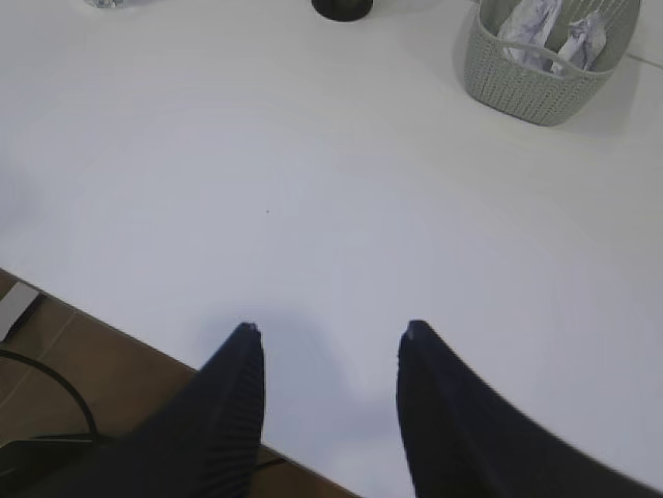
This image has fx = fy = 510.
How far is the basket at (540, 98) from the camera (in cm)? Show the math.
True span ≈ 15.6 cm
Edge pixels: (465, 62), (617, 62)
Span in the image = 617 − 465 = 152 px
Distance from the camera = focal length × true span / span in the image = 510 × 15.6 / 152 = 52.3 cm
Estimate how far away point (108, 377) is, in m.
1.207
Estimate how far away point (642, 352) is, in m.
0.443
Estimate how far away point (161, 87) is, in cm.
56.6
